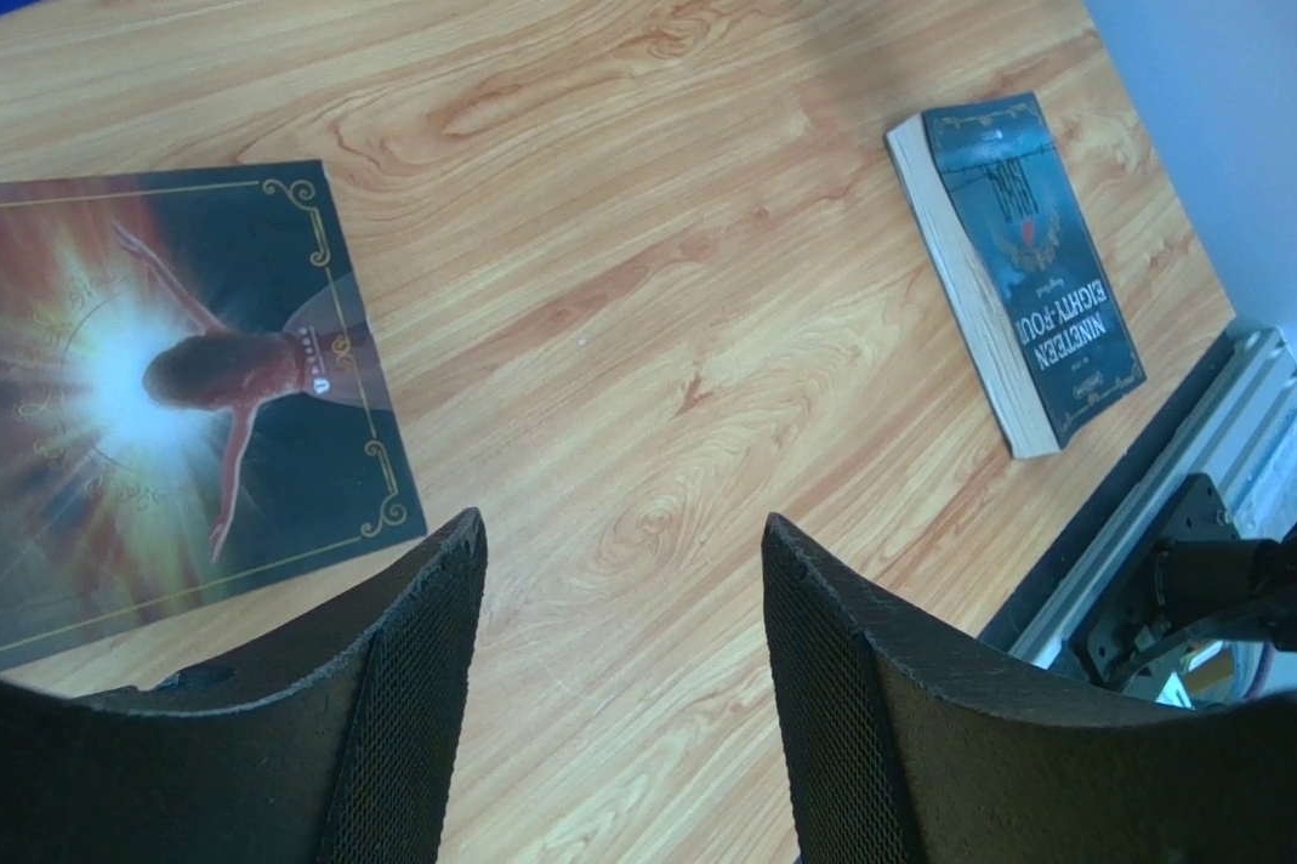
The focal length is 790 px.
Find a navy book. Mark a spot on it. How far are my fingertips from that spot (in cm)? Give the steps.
Where the fingertips would meet: at (622, 535), depth ≈ 14.9 cm
Navy book: at (121, 449), depth ≈ 25.1 cm
Forward = object depth − fingertip depth = 25.1 − 14.9 = 10.2 cm
Right of the fingertips ≈ -16.2 cm
Down from the fingertips ≈ -1.4 cm
Distance = √(forward² + right² + down²) = √(10.2² + (-16.2)² + (-1.4)²) = 19.2 cm
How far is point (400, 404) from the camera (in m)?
0.307
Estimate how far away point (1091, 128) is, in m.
0.582
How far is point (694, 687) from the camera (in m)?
0.348
